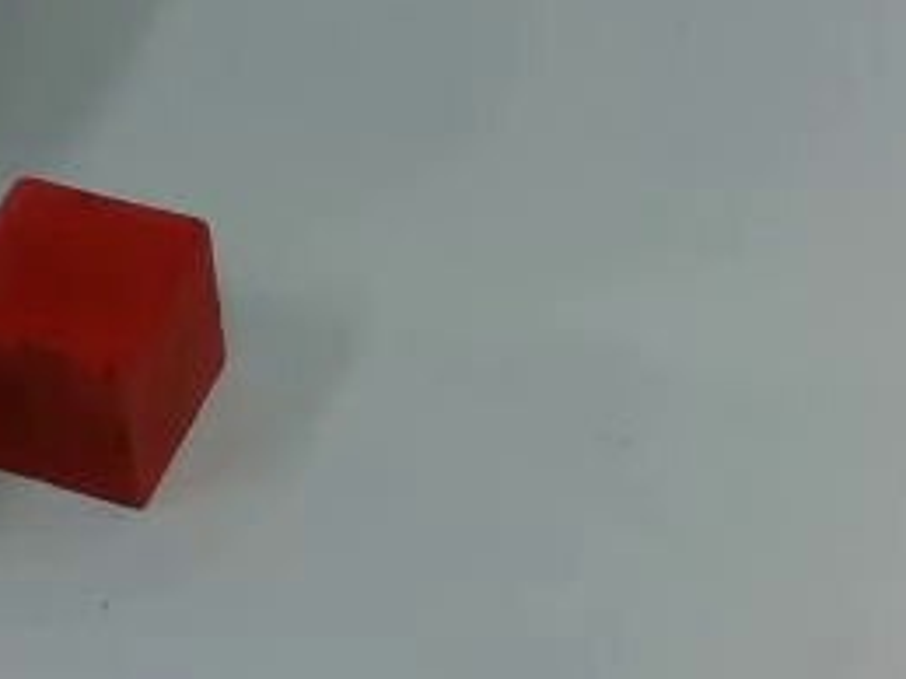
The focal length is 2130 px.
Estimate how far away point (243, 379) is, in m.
0.511
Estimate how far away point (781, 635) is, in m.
0.457
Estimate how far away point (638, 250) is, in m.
0.532
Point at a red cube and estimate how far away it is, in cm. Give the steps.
Position in the image: (75, 348)
Opposite edges: (34, 478), (112, 202)
Apparent size = √((112 - 34)² + (478 - 202)²) = 287 px
Actual size ≈ 6.6 cm
Depth = focal length × actual size / apparent size = 2130 × 6.6 / 287 = 49.0 cm
